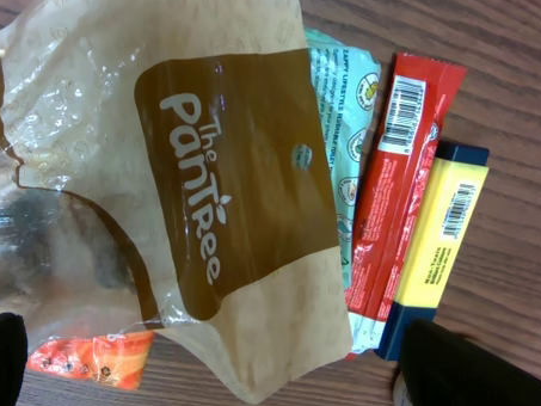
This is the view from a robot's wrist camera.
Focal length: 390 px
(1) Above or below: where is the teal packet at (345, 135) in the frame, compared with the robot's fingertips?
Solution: Above.
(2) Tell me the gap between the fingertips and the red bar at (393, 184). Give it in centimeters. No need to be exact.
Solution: 12 centimeters.
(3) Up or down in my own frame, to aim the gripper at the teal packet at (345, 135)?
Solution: Up.
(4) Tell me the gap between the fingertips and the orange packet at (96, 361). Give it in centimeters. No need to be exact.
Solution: 10 centimeters.
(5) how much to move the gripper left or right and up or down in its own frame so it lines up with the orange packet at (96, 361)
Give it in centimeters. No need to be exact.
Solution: Left by 5 centimeters, down by 6 centimeters.
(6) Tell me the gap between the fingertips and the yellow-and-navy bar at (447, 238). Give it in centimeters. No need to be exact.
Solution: 14 centimeters.
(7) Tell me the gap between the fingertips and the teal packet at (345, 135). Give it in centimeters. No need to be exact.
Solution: 8 centimeters.
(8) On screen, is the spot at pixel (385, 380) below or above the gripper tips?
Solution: Below.
